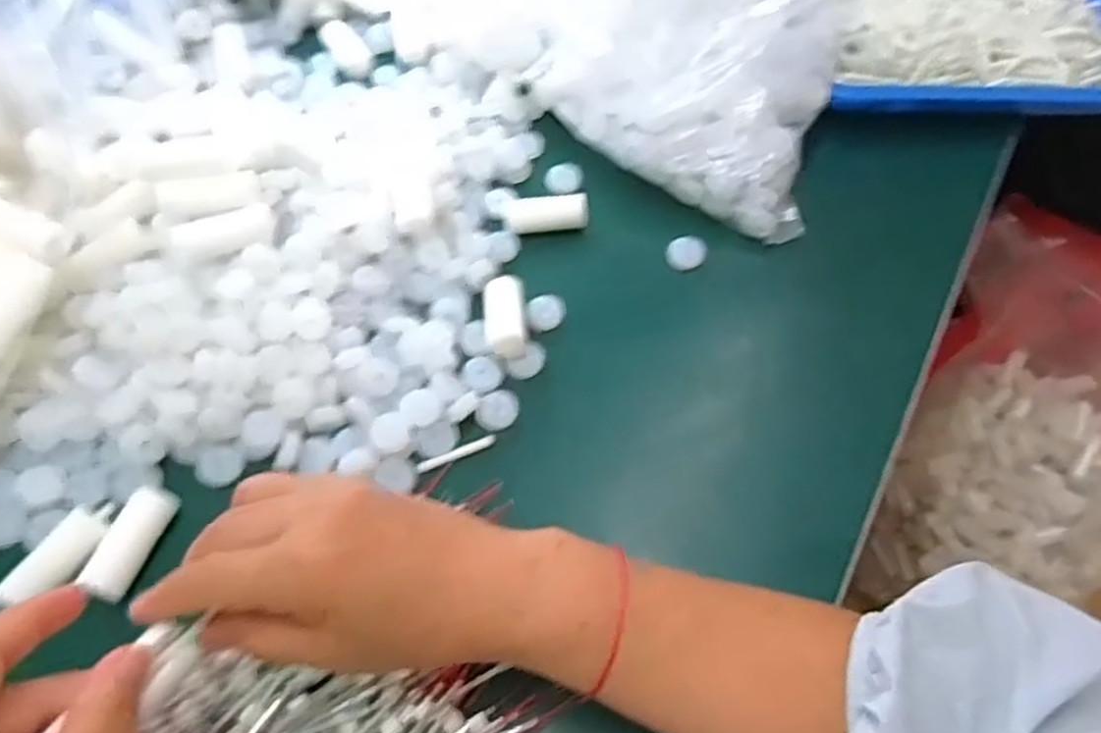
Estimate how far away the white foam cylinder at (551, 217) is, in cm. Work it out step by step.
Opposite edges: (503, 218), (588, 211)
Real span ≈ 5.5 cm
Apparent span = √((588 − 503)² + (218 − 211)²) = 85 px
Focal length ≈ 790 px
Distance from the camera = focal length × real span ÷ apparent span = 790 × 5.5 ÷ 85 = 51.1 cm
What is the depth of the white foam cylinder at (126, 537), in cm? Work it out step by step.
Opposite edges: (162, 489), (93, 597)
Real span ≈ 6.0 cm
Apparent span = √((162 − 93)² + (597 − 489)²) = 128 px
Distance from the camera = focal length × real span ÷ apparent span = 790 × 6.0 ÷ 128 = 37.0 cm
